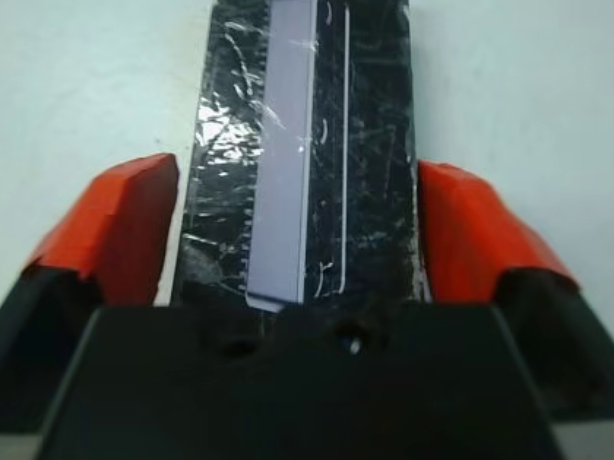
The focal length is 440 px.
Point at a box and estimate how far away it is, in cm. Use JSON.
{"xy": [301, 206], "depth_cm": 10.5}
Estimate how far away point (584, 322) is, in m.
0.068
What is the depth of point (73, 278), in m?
0.075
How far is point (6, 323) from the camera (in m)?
0.067
